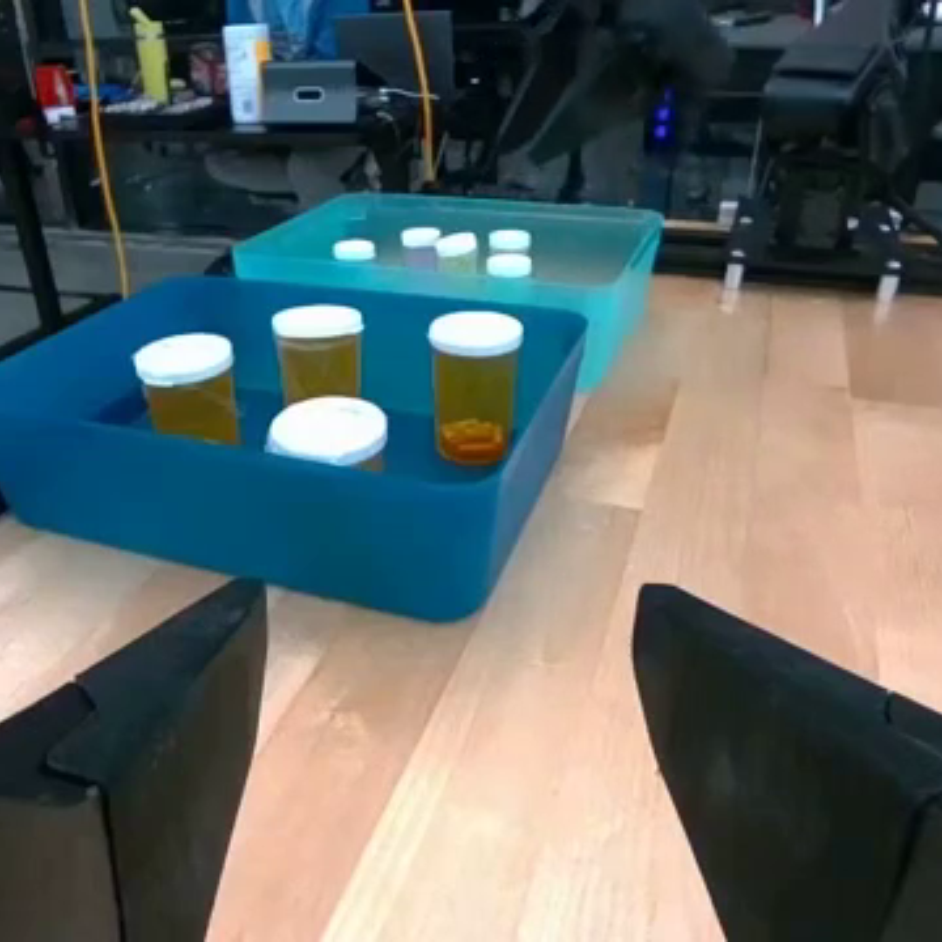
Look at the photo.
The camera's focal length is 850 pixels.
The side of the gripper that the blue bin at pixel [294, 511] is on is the left.
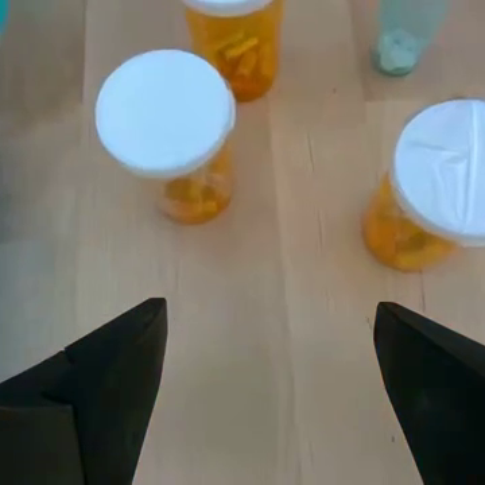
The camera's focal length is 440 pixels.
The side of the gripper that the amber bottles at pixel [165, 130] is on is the left.
